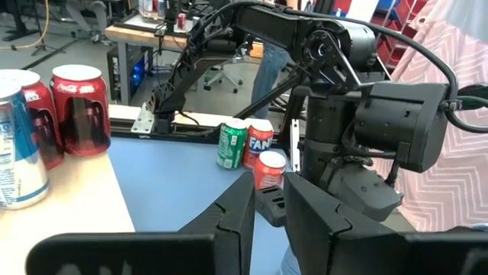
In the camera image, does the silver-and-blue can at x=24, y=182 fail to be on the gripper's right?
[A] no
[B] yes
B

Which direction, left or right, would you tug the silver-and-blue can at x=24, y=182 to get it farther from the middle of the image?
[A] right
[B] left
B

